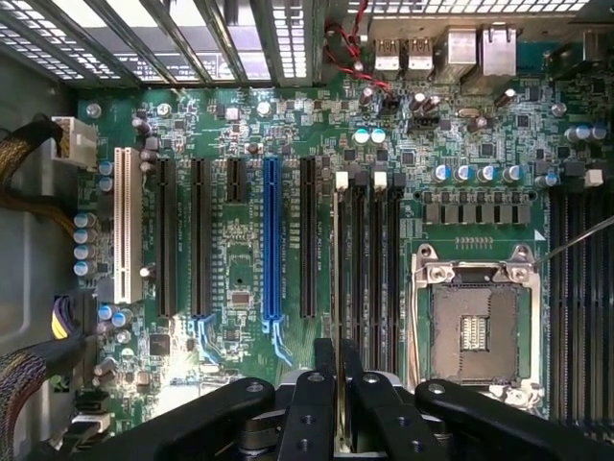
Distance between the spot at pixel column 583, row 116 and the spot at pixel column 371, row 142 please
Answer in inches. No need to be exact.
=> 5
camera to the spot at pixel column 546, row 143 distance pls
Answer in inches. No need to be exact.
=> 9
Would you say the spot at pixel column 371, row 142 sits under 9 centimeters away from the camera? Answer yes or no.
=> No
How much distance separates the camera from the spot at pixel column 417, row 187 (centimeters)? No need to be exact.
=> 22
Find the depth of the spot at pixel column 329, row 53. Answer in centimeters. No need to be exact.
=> 21
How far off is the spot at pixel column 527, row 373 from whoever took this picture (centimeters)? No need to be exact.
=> 22
